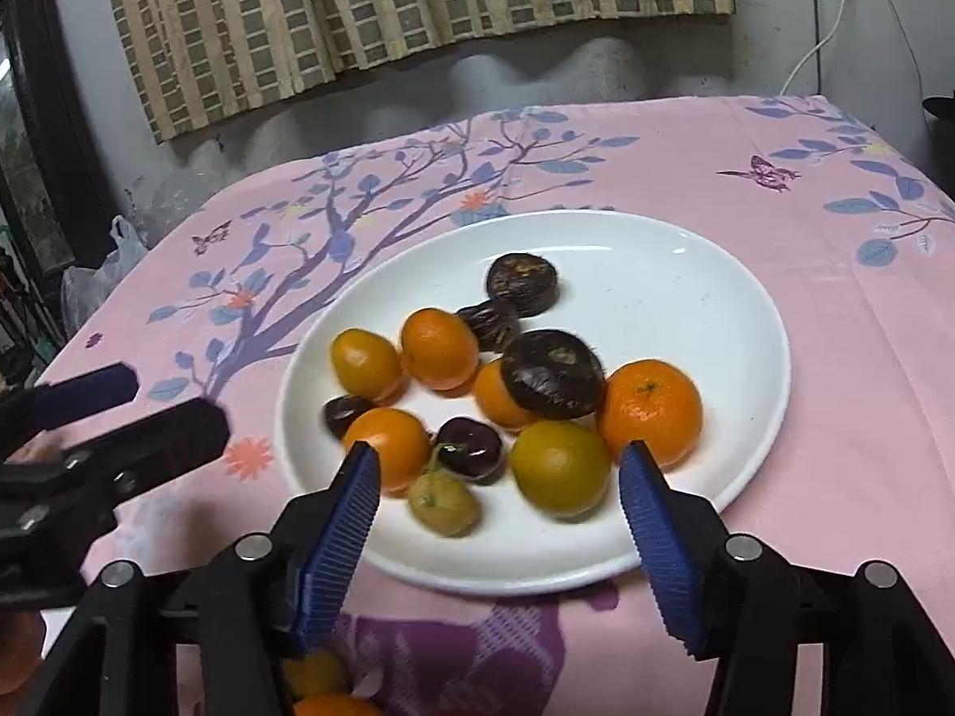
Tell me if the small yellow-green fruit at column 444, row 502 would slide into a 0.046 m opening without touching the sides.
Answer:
Yes.
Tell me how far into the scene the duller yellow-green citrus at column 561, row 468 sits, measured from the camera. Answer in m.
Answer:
0.173
